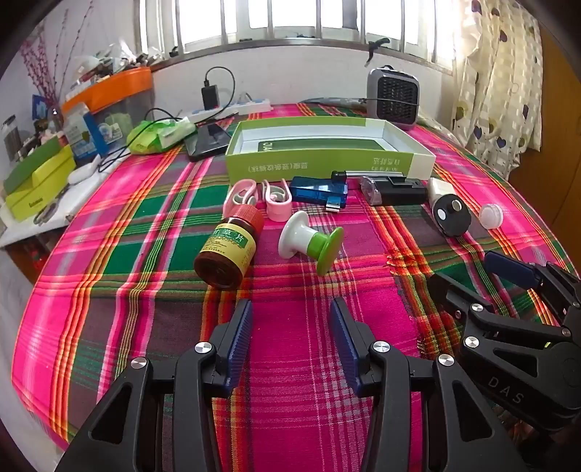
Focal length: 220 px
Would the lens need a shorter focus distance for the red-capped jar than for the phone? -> yes
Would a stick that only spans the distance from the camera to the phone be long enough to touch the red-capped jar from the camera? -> yes
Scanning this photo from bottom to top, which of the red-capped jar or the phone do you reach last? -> the phone
